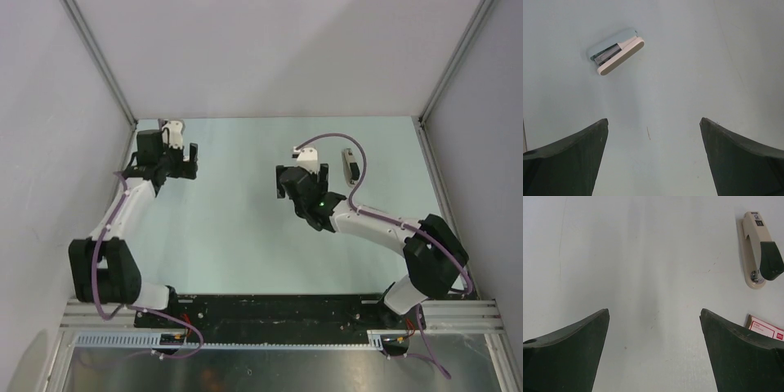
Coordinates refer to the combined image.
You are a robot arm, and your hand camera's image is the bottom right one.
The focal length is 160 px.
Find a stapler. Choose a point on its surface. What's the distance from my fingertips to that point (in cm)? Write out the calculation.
Where the fingertips would meet: pixel (651, 308), depth ~ 14.9 cm
Stapler: pixel (759, 249), depth ~ 27.6 cm
Ahead = object depth - fingertip depth = 27.6 - 14.9 = 12.7 cm
Right of the fingertips ~ 19.0 cm
Down from the fingertips ~ -8.8 cm
Distance = sqrt(ahead**2 + right**2 + down**2) = sqrt(12.7**2 + 19.0**2 + (-8.8)**2) = 24.5 cm
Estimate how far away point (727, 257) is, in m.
0.320
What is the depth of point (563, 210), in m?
0.340
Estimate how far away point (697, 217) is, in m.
0.342
